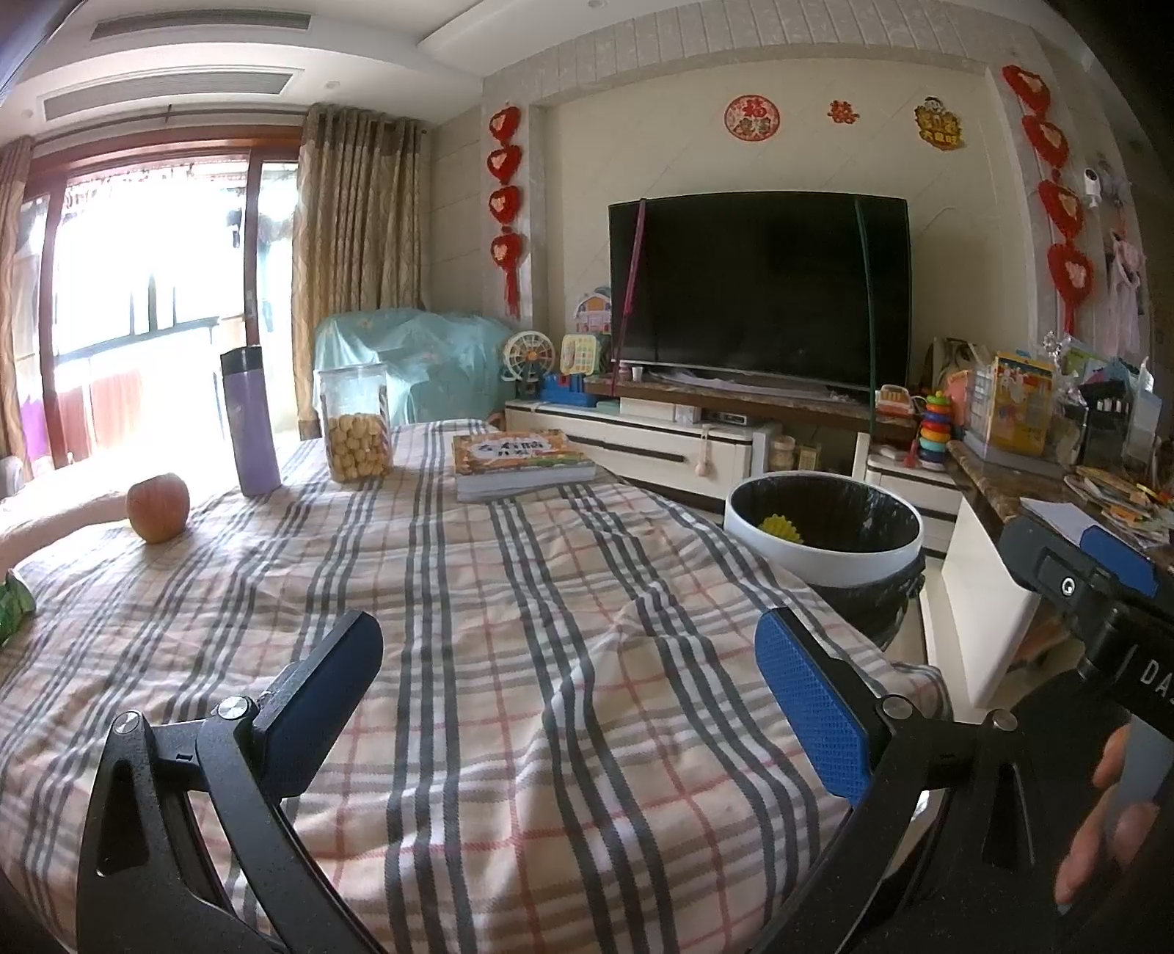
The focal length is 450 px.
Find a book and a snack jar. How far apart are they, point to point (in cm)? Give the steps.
Book: at (507, 461), depth ≈ 53.2 cm
Snack jar: at (352, 395), depth ≈ 53.0 cm
Offset across the image ≈ 22.3 cm
Depth offset = 53.2 - 53.0 = 0.2 cm
Total distance = √(offset across the image² + depth offset²) = √(22.3² + 0.2²) = 22.3 cm
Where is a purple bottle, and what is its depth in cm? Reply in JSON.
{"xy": [246, 402], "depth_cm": 47.5}
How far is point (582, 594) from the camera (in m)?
0.316
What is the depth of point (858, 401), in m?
1.340
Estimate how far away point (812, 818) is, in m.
0.133
